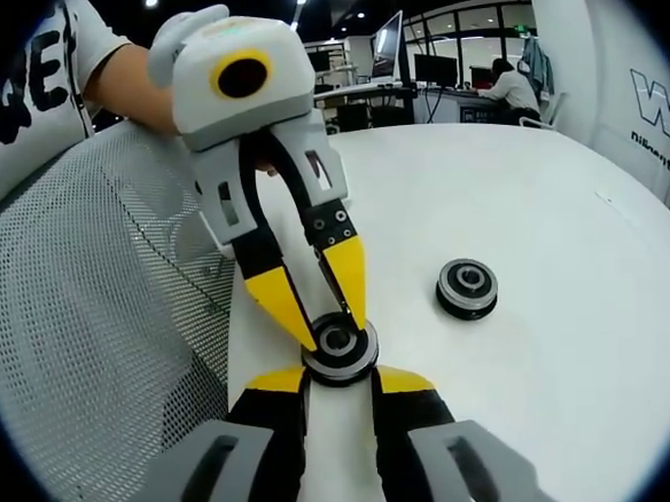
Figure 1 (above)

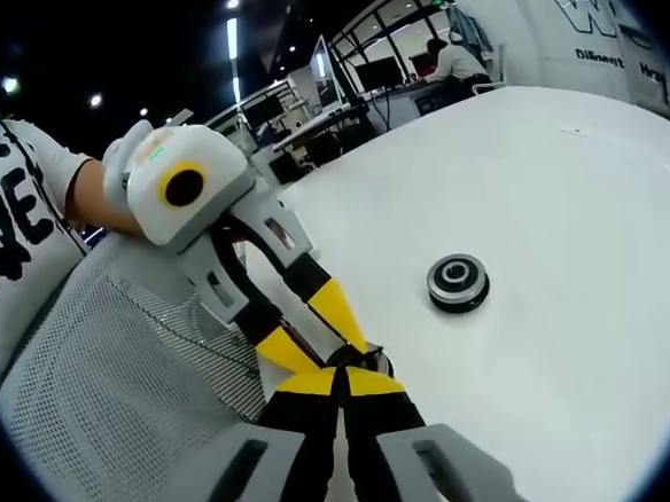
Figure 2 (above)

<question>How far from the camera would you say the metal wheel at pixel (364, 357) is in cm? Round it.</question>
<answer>13 centimeters</answer>
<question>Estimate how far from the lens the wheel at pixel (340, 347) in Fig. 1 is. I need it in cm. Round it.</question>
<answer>12 centimeters</answer>
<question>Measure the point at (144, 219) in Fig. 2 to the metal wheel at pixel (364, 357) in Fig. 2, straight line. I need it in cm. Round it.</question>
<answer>15 centimeters</answer>
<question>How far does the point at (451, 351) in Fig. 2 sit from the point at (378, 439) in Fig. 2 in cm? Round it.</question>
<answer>10 centimeters</answer>
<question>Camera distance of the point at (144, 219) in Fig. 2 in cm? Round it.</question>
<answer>10 centimeters</answer>
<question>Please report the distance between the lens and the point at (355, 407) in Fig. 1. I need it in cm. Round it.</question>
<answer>11 centimeters</answer>
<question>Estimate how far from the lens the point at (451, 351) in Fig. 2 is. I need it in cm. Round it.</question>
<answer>13 centimeters</answer>
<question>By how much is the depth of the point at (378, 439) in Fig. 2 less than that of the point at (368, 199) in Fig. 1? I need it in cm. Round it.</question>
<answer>22 centimeters</answer>
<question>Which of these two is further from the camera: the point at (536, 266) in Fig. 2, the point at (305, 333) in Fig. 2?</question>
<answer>the point at (305, 333) in Fig. 2</answer>
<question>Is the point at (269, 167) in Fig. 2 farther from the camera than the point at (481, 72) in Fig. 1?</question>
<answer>yes</answer>
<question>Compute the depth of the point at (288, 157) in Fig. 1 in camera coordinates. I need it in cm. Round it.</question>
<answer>13 centimeters</answer>
